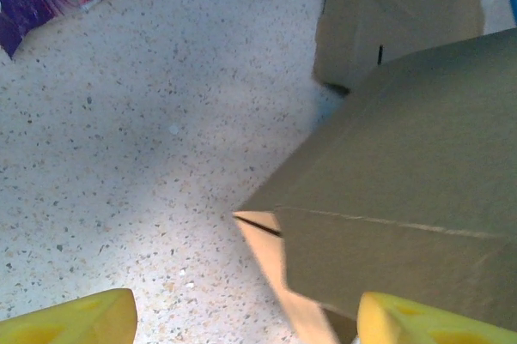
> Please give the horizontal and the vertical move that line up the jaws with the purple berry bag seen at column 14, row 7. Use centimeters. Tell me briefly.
14.6 cm left and 7.9 cm up should do it.
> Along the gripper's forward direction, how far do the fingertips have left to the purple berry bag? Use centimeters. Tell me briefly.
About 16.4 cm along the axis.
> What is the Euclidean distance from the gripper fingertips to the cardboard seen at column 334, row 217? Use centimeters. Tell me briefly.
The gap is 8.2 cm.
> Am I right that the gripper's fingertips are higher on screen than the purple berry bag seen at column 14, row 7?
No.
